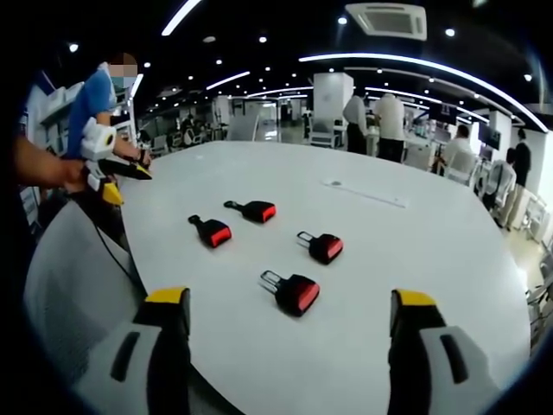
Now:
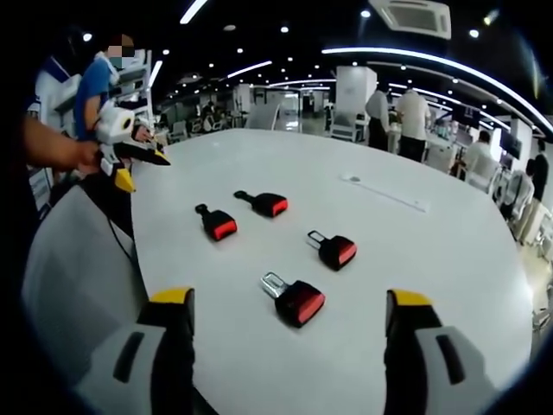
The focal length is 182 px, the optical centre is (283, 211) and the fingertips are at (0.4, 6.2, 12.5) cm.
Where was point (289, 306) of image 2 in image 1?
[289, 297]
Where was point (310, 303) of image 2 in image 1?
[307, 292]
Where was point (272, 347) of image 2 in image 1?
[276, 336]
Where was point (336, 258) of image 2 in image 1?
[325, 253]
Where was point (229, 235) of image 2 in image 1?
[224, 242]
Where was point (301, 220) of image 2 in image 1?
[289, 223]
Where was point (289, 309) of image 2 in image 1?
[289, 299]
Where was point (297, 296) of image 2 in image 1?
[295, 288]
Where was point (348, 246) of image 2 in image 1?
[335, 242]
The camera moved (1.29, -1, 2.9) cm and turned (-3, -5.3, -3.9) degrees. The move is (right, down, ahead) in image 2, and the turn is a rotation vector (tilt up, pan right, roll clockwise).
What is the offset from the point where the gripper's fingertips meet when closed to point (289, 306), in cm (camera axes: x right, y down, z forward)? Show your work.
Same point in image 1: (289, 297)
Lens distortion: too large to triangulate
Depth by eye ≈ 18.8 cm
Right of the camera ≈ 0.7 cm
Down from the camera ≈ 10.9 cm
Offset = (right, down, depth) - fingertips = (0.7, 10.9, 18.8) - (0.4, 6.2, 12.5) = (0.3, 4.7, 6.3) cm
Between the fingers? no
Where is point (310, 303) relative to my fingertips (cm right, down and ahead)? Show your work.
Same point in image 1: (307, 292)
Lens distortion: too large to triangulate
Depth by eye ≈ 19.0 cm
Right of the camera ≈ 3.1 cm
Down from the camera ≈ 10.6 cm
Offset = (right, down, depth) - fingertips = (3.1, 10.6, 19.0) - (0.4, 6.2, 12.5) = (2.7, 4.4, 6.5) cm
Between the fingers? no
